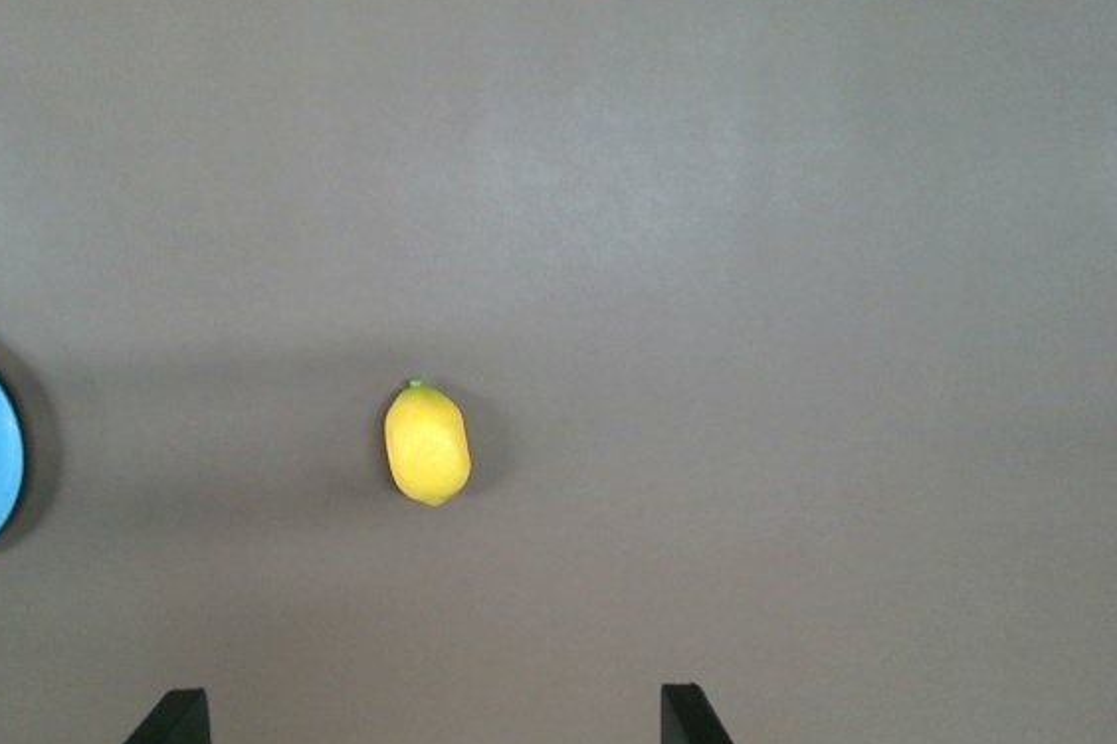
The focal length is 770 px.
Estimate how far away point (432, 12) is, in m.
0.55
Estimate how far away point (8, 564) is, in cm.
62.8
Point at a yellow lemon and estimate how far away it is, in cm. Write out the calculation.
Pixel: (428, 444)
Opposite edges: (416, 381), (437, 506)
Span in the image = sqrt((437 - 416)**2 + (506 - 381)**2) = 127 px
True span ~ 9.4 cm
Depth = focal length * true span / span in the image = 770 * 9.4 / 127 = 57.0 cm
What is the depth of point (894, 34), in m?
0.55
